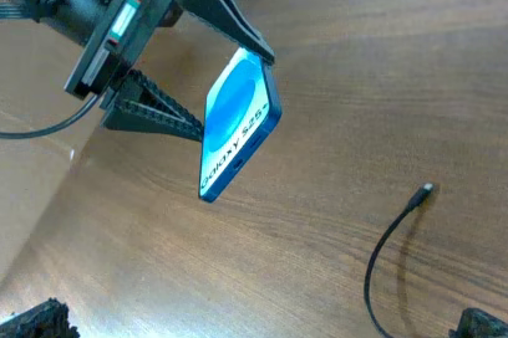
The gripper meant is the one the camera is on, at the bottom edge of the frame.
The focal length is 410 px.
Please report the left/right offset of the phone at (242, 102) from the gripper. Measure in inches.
0.6 inches to the left, approximately.
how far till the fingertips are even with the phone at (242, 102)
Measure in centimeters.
18.8 centimeters forward.
